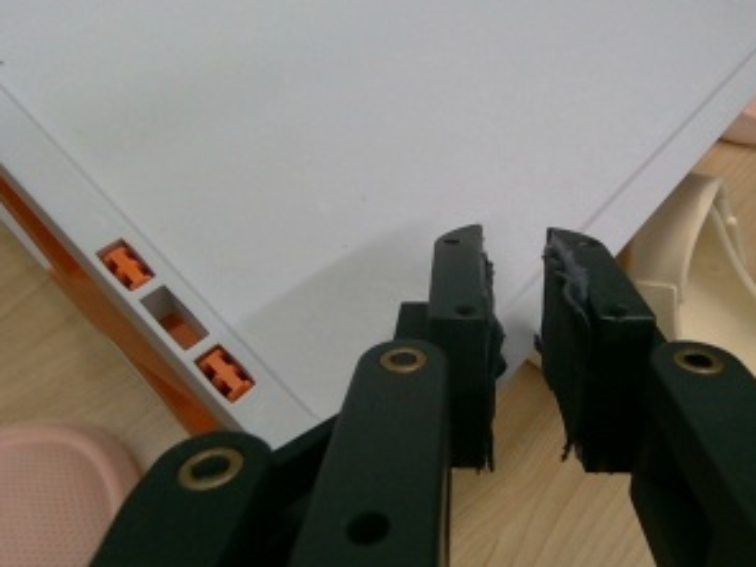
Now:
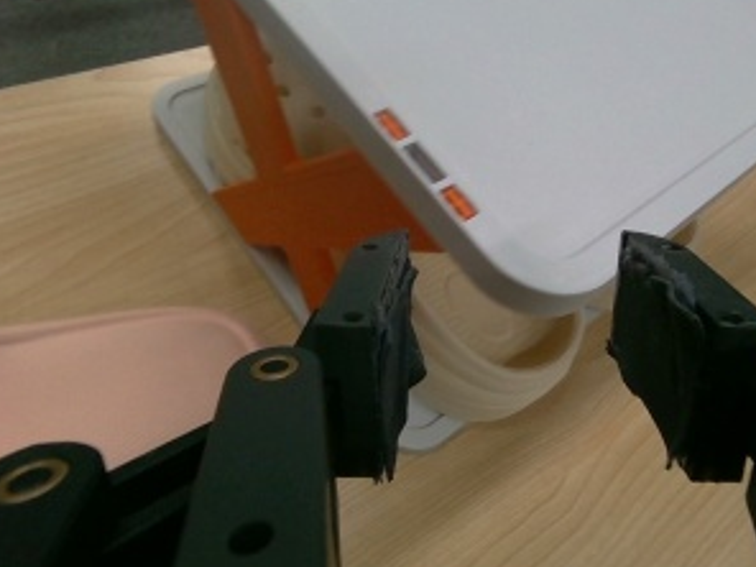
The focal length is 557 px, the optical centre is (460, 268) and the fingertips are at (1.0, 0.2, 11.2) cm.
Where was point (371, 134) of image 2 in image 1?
[102, 280]
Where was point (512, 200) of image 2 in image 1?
[319, 339]
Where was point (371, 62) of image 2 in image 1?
[107, 166]
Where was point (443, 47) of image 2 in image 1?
[218, 125]
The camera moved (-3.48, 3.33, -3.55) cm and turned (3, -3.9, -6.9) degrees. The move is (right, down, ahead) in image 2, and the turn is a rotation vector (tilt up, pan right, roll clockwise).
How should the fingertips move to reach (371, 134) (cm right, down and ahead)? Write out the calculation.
Same point in image 1: (102, 280)
Lens distortion: small
Corrected for the turn = (102, 280) rotated by (-3, 3.9, 6.9) degrees = (153, 269)
Parallax in x = 153 - 371 = -218 px
Pixels from centre = 153 - 460 = -307 px
Depth = (focal length * move right - pixels from centre * move ahead) / parallax = (557 * (-3.48) - (-307) * (-3.55)) / (-218) = (-1938.36 - 1089.85) / (-218) = -3028.21 / (-218) = 13.9 cm
Right of the camera = (x - centre x) * depth / focal length = (371 - 460) * 13.9 / 557 = -2.2 cm
Down from the camera = (y - centre y) * depth / focal length = (134 - 268) * 13.9 / 557 = -3.3 cm
Offset = (right, down, depth) - fingertips = (-2.2, -3.3, 13.9) - (1.0, 0.2, 11.2) = (-3.2, -3.5, 2.7) cm
Between the fingers? no
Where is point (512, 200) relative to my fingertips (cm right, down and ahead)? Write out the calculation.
Same point in image 1: (319, 339)
Lens distortion: small
Corrected for the turn = (319, 339) rotated by (-3, 3.9, 6.9) degrees = (349, 352)
Parallax in x = 349 - 512 = -163 px
Pixels from centre = 349 - 460 = -111 px
Depth = (focal length * move right - pixels from centre * move ahead) / parallax = (557 * (-3.48) - (-111) * (-3.55)) / (-163) = (-1938.36 - 394.05) / (-163) = -2332.41 / (-163) = 14.3 cm
Right of the camera = (x - centre x) * depth / focal length = (512 - 460) * 14.3 / 557 = 1.3 cm
Down from the camera = (y - centre y) * depth / focal length = (200 - 268) * 14.3 / 557 = -1.7 cm
Offset = (right, down, depth) - fingertips = (1.3, -1.7, 14.3) - (1.0, 0.2, 11.2) = (0.3, -1.9, 3.1) cm
Between the fingers? no
